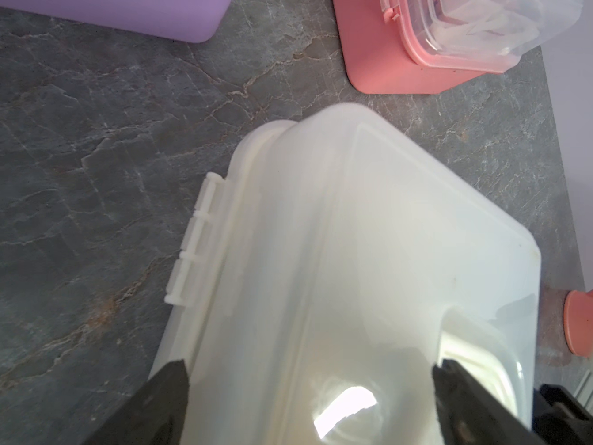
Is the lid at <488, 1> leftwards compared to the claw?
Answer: No
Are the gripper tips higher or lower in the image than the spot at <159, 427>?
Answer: Higher
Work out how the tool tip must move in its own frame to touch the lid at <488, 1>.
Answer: Right 11.1 centimetres, then up 11.3 centimetres, then forward 15.3 centimetres
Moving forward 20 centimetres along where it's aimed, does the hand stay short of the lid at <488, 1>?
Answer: No
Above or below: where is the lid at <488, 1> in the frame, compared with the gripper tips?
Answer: Above
